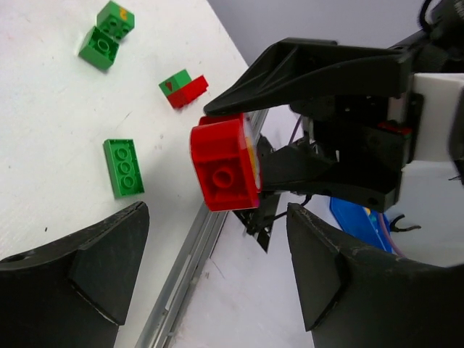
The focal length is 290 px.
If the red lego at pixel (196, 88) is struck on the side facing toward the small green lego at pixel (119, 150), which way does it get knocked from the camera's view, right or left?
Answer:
right
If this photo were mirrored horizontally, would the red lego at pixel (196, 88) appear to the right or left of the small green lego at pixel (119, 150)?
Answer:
left
